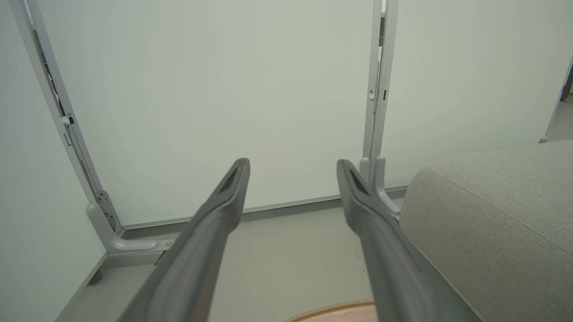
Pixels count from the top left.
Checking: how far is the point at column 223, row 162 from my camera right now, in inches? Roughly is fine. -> 30
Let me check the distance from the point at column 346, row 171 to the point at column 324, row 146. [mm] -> 732
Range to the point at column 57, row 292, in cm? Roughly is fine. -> 48
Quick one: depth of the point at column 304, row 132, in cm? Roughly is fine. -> 78
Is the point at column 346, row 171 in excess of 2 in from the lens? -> Yes.
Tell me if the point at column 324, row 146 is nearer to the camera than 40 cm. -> No.
